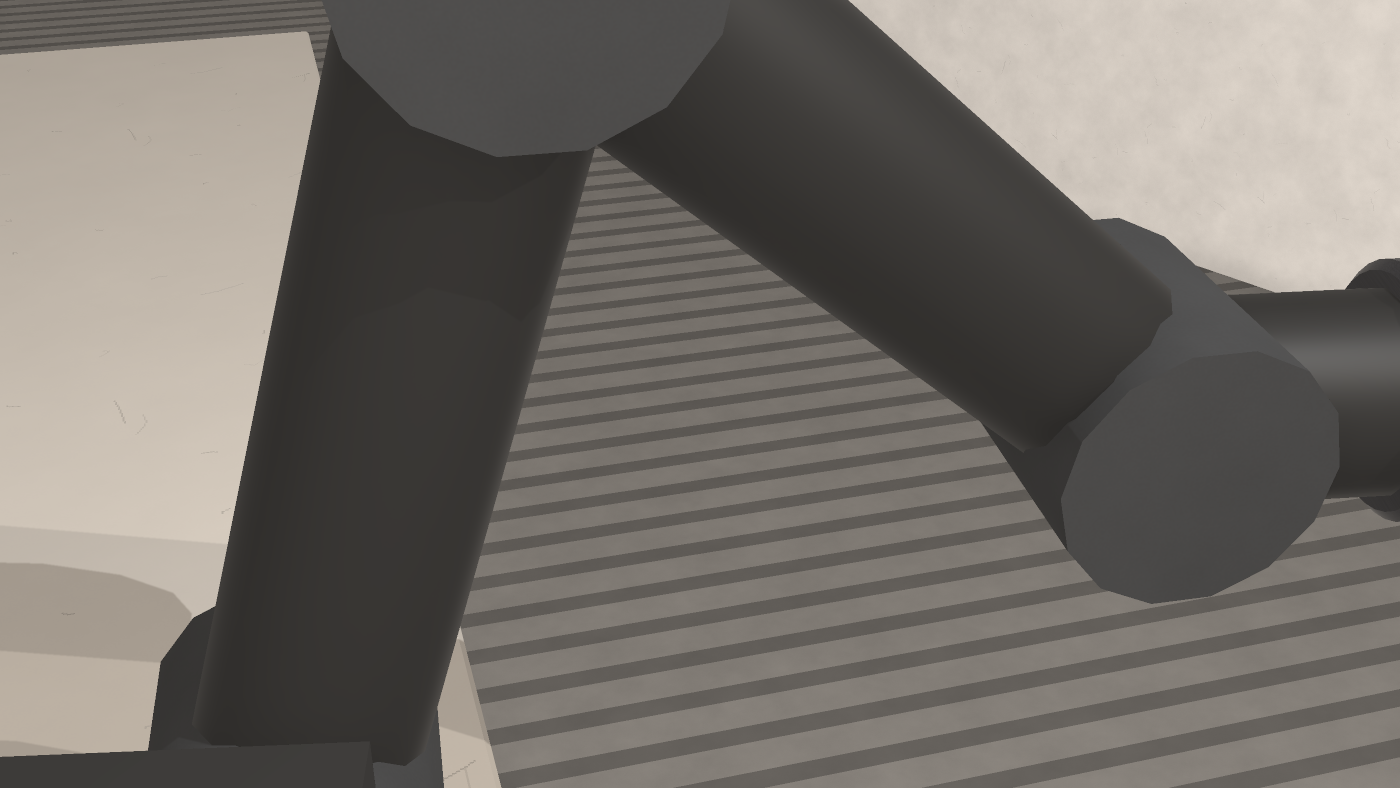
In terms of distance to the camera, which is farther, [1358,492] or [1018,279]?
[1358,492]

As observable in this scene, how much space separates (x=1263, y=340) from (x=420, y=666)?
22.7 cm

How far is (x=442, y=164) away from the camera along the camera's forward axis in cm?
31.8

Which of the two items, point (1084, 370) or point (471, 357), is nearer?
point (471, 357)

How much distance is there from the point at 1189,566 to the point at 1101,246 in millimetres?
93

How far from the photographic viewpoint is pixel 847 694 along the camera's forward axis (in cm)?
152.1

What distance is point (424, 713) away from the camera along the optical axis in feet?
1.311

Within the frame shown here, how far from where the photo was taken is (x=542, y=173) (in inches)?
12.91

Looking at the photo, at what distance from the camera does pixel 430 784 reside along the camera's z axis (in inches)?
16.14

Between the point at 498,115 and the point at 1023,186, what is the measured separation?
13.8cm

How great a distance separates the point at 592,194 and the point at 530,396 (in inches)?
25.24

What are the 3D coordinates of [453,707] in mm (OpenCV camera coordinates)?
(-90, 115, 594)

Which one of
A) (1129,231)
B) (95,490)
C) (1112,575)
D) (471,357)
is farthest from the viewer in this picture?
(95,490)

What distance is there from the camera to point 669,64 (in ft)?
0.996

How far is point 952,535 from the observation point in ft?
5.734

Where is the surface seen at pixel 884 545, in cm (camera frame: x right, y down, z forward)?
(19.7, 16.2, 173.1)

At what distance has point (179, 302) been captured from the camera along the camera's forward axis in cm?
87.8

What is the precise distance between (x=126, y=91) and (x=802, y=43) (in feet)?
3.134

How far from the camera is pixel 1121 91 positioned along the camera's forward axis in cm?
233.0

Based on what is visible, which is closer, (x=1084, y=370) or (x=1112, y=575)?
(x=1084, y=370)

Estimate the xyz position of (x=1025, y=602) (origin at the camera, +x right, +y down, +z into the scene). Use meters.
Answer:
(0.330, 0.212, 1.645)

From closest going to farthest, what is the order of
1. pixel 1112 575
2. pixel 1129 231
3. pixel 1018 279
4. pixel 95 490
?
pixel 1018 279, pixel 1112 575, pixel 1129 231, pixel 95 490

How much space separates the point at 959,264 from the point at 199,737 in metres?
0.216
